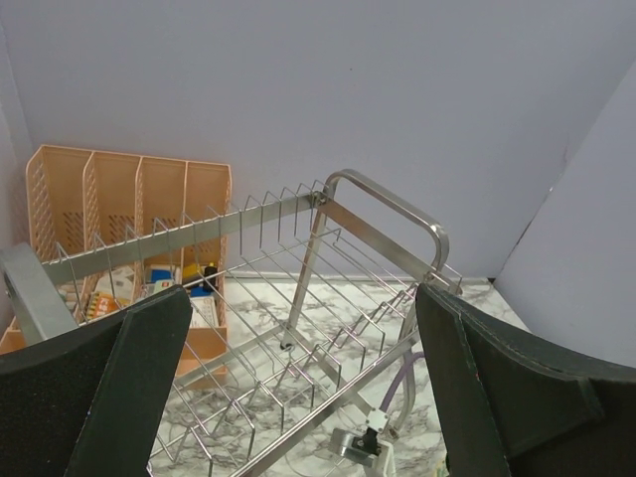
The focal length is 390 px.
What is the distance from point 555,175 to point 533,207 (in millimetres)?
99

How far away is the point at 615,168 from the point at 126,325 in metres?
1.074

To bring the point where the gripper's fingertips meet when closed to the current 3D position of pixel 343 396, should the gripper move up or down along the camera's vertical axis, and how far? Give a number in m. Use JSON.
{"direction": "down", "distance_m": 0.103}

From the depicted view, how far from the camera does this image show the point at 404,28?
70.8cm

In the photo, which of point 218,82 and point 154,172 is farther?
point 154,172

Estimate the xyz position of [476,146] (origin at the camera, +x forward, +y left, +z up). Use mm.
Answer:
(898, -359, 225)

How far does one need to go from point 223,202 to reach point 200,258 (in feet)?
0.512

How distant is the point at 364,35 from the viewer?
0.701m

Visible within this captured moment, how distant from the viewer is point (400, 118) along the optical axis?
814 mm

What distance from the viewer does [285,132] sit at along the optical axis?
2.553ft

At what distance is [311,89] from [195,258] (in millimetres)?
450

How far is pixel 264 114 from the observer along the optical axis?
74.7cm

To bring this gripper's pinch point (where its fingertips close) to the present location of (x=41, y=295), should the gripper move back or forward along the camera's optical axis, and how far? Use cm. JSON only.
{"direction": "forward", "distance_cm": 10.6}

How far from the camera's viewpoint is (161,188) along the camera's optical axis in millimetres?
771

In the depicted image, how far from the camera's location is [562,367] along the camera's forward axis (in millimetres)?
69

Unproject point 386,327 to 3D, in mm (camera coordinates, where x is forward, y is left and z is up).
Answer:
(908, -151, -195)

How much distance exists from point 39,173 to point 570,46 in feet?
3.471

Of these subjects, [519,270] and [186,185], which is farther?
[519,270]

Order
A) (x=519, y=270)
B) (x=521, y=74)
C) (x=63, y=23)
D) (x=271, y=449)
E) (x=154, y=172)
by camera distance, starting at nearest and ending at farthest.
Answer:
(x=271, y=449)
(x=63, y=23)
(x=154, y=172)
(x=521, y=74)
(x=519, y=270)

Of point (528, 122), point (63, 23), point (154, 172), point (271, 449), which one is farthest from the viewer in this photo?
point (528, 122)

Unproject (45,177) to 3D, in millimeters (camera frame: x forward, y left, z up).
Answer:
(700, 502, 121)

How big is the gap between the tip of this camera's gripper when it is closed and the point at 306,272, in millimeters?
514

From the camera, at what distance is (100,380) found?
8.9 centimetres

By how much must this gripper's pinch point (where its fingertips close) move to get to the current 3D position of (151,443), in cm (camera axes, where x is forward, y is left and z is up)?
(-3.2, 4.4, -4.2)

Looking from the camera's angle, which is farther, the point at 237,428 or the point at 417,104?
the point at 417,104

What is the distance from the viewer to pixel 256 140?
0.774 meters

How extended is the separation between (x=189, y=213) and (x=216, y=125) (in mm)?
194
